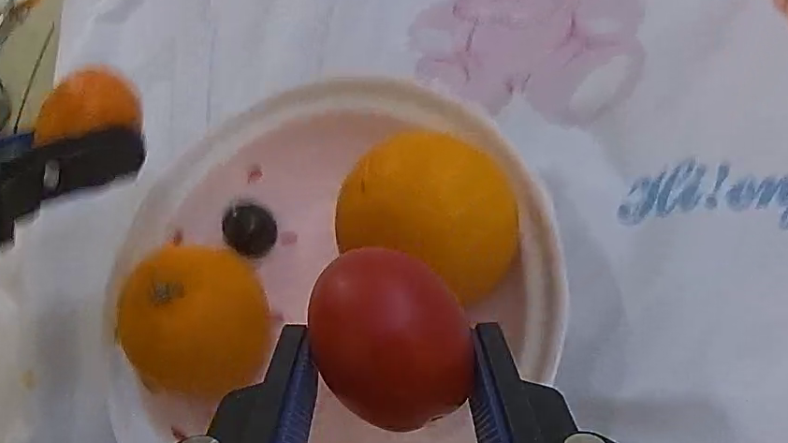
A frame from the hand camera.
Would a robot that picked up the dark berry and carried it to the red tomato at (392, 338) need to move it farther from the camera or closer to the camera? closer
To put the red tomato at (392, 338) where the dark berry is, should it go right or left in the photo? left
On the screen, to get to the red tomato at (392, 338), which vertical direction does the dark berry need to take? down
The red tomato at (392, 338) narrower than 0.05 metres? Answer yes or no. yes
